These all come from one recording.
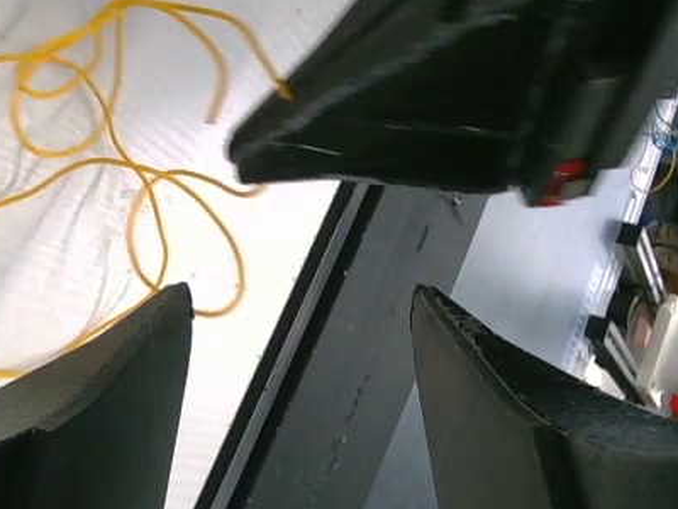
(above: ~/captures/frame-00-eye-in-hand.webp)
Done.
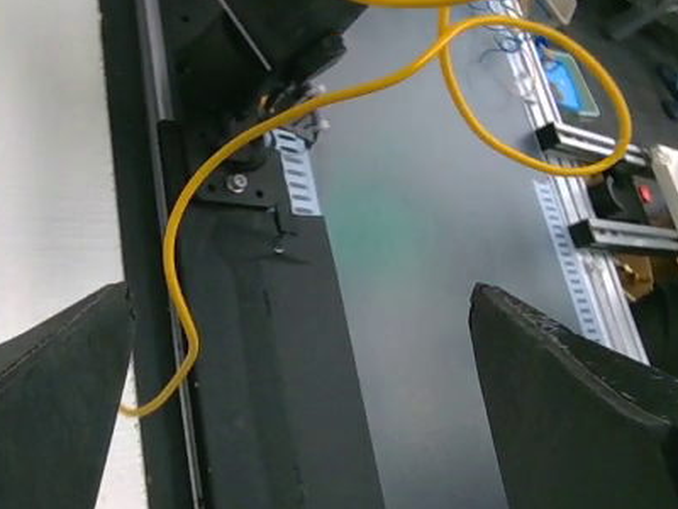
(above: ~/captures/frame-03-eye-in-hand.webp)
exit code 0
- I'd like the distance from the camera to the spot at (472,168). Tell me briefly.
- Close to 27.3 inches.
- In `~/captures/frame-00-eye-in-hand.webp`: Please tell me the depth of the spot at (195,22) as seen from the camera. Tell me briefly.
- Approximately 10.4 inches.
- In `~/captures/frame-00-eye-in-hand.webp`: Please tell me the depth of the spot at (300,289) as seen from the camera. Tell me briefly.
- 14.4 inches or so.
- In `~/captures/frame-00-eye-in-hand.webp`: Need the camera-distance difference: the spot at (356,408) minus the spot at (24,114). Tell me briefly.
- The gap is 8.4 inches.
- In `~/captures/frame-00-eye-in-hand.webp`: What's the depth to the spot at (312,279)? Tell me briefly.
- It's about 14.7 inches away.
